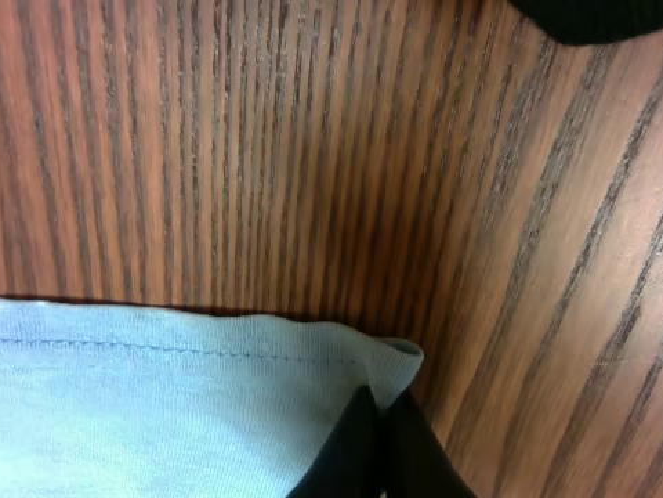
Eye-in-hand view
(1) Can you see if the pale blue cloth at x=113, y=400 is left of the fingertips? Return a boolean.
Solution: true
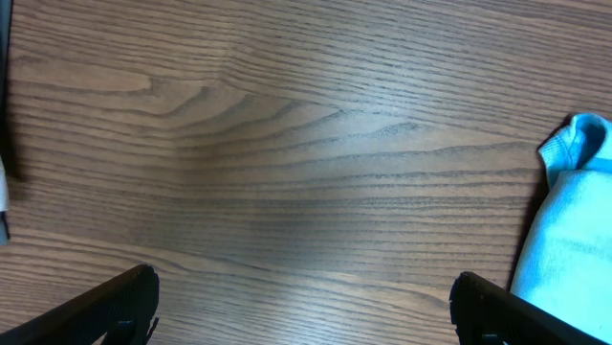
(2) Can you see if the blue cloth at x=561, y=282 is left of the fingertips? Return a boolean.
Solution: false
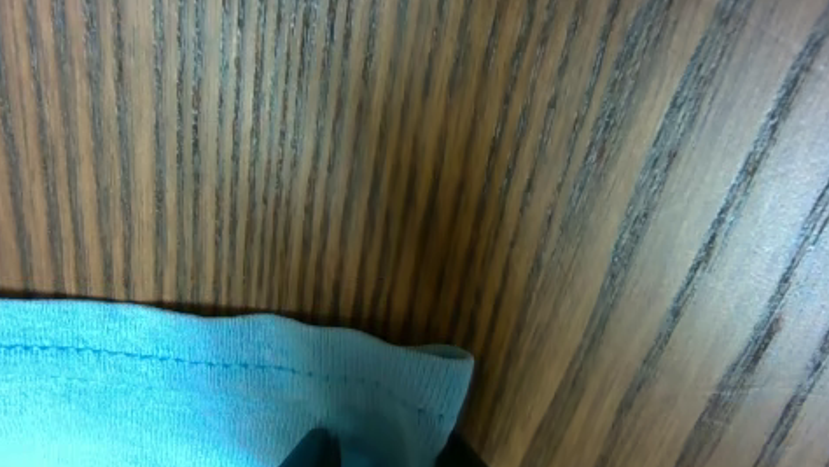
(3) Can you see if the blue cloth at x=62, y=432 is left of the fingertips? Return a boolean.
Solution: true
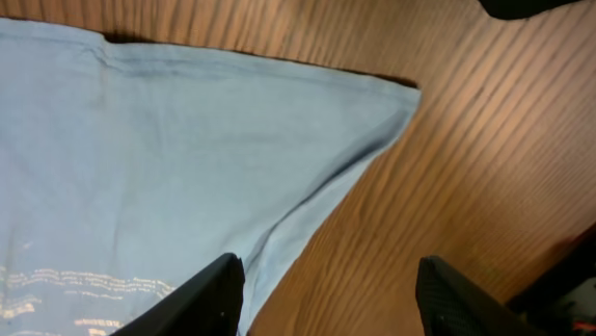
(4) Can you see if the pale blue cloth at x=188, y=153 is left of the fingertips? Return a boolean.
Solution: true
